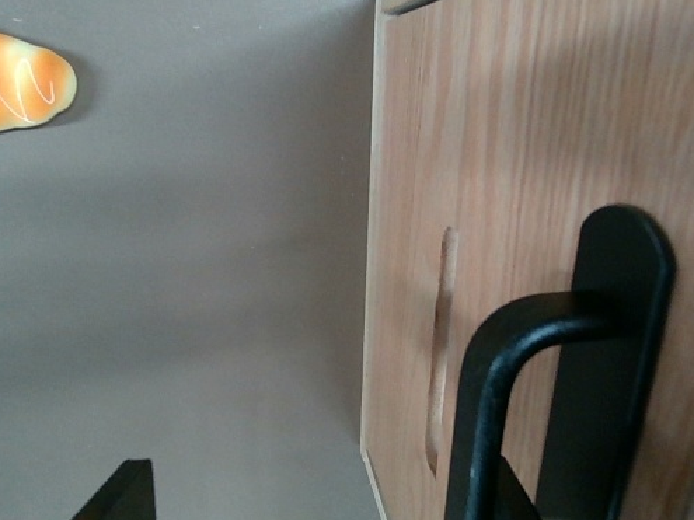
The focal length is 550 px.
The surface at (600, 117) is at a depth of 5 in.
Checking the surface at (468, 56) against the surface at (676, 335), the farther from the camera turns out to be the surface at (468, 56).
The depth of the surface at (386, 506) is 14 in.
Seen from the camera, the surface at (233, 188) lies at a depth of 14 in.
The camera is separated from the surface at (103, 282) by 14 in.
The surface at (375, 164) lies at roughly 14 in from the camera.
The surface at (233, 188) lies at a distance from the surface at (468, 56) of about 8 in.
